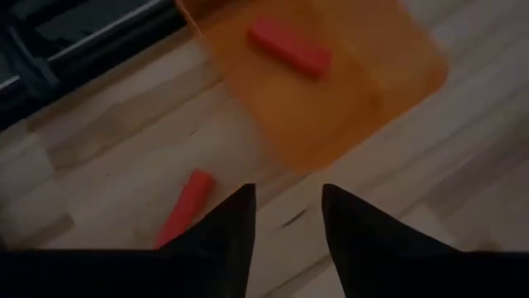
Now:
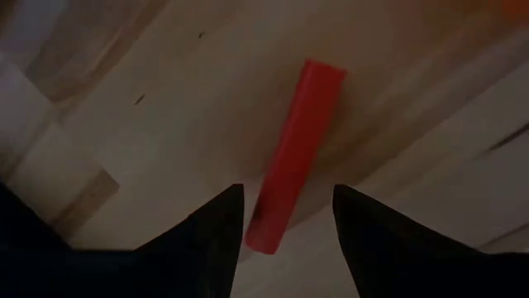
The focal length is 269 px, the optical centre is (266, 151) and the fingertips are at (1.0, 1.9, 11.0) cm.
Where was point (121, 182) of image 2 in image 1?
[77, 222]
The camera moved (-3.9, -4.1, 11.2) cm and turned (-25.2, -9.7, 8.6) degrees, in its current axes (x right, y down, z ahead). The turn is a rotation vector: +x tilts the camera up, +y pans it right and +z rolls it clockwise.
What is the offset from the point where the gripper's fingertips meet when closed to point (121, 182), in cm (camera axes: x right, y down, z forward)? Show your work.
Match in image 1: (77, 222)
Lens distortion: small
Corrected for the turn = (77, 222) rotated by (25.2, 9.7, -8.6) degrees = (146, 122)
Disparity in y = 122 - 182 = -60 px
Pixels from centre = 122 - 151 = -29 px
Depth = (focal length * move down - pixels from centre * move ahead) / disparity = (269 * (-4.1) - (-29) * 11.2) / (-60) = (-1102.9 - (-324.8)) / (-60) = -778.1 / (-60) = 13.0 cm
Right of the camera = (x - centre x) * depth / focal length = (121 - 266) * 13.0 / 269 = -7.0 cm
Down from the camera = (y - centre y) * depth / focal length = (182 - 151) * 13.0 / 269 = 1.5 cm
From the fingertips = (right, down, depth) - fingertips = (-7.0, 1.5, 13.0) - (1.0, 1.9, 11.0) = (-8.0, -0.4, 2.0) cm
If I closed now, would that point be between the fingertips? no
